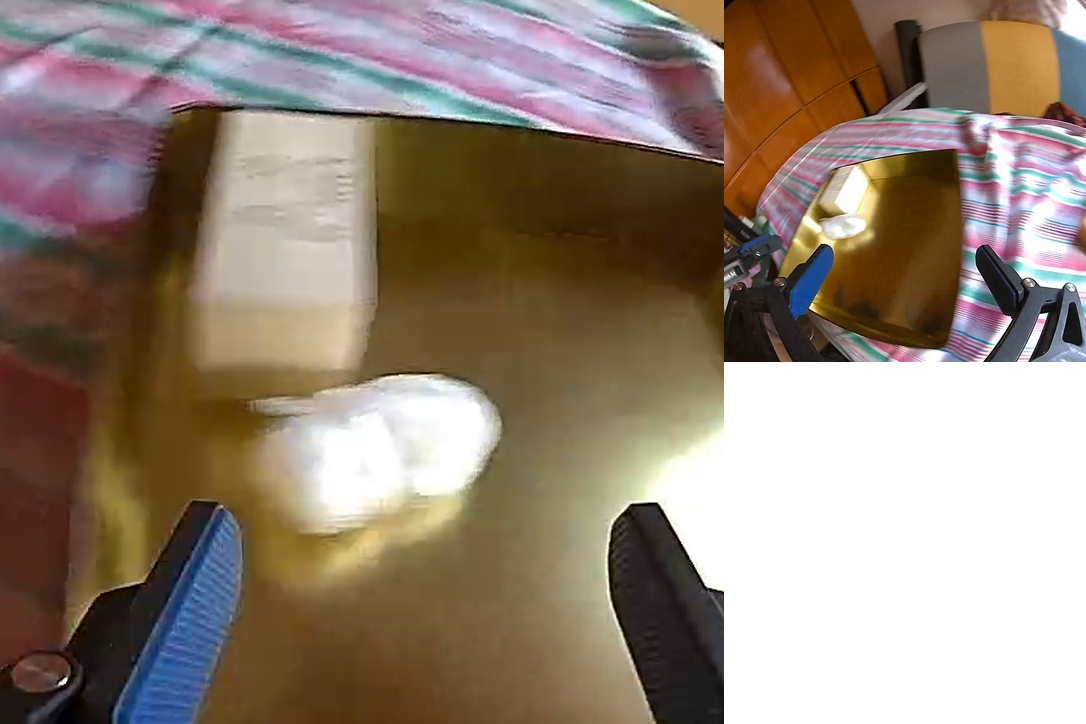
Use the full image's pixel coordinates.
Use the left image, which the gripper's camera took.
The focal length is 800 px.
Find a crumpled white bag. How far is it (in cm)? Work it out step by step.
Position in the image: (377, 451)
Opposite edges: (364, 382), (391, 516)
Apparent span = √((391 − 364)² + (516 − 382)²) = 137 px
Physical span ≈ 4.0 cm
Depth = focal length × physical span ÷ apparent span = 800 × 4.0 ÷ 137 = 23.4 cm
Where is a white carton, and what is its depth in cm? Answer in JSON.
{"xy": [287, 244], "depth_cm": 24.2}
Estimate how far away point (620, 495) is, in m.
0.269
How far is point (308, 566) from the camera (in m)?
0.228
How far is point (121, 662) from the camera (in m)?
0.078
